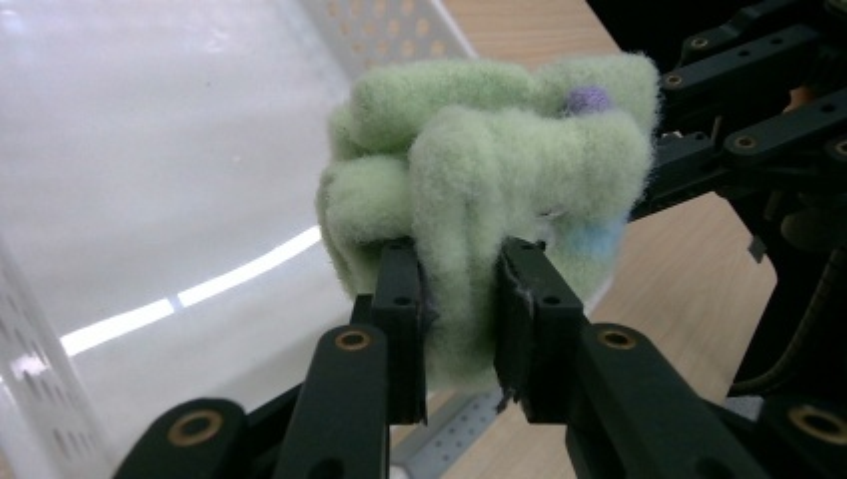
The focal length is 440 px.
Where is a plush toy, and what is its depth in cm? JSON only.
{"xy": [490, 150], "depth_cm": 8.5}
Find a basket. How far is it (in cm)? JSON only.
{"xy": [172, 298], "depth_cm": 18.1}
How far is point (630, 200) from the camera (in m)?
0.103
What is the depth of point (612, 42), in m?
0.555
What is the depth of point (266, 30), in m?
0.267
